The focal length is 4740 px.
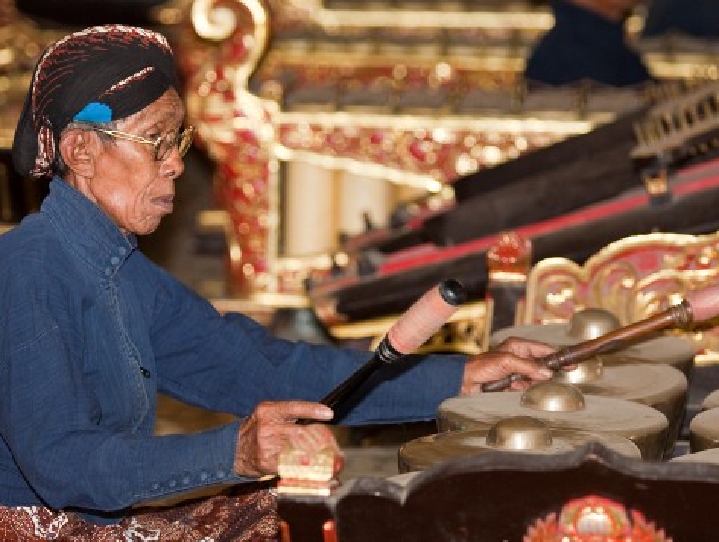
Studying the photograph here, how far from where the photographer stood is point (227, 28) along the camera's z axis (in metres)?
9.32

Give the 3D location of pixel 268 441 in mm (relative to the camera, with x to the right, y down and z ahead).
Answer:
(-86, 161, 4491)

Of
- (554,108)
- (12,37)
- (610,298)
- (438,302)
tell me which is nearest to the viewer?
(438,302)

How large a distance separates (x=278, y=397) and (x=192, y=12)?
4.10 meters

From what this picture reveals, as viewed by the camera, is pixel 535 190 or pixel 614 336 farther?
pixel 535 190

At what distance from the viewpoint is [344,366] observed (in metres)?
5.39

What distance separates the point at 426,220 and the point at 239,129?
1.52 meters

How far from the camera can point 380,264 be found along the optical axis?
7.95 meters

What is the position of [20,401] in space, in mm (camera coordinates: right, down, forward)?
(-328, 127, 4595)

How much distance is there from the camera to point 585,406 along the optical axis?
516cm

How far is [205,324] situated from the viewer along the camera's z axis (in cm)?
534

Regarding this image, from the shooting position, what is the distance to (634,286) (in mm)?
6668

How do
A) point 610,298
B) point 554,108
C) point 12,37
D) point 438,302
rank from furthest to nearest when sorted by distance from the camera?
point 12,37
point 554,108
point 610,298
point 438,302

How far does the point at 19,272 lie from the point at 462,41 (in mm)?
7495

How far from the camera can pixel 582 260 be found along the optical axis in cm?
737

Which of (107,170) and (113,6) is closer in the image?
(107,170)

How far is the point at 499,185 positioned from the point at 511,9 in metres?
5.29

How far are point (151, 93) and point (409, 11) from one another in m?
8.23

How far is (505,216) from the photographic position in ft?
25.2

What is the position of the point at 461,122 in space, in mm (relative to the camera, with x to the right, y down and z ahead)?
(195, -286, 9091)

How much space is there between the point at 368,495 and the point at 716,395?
122 centimetres

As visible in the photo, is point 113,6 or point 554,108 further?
point 113,6

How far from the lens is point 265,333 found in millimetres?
5463
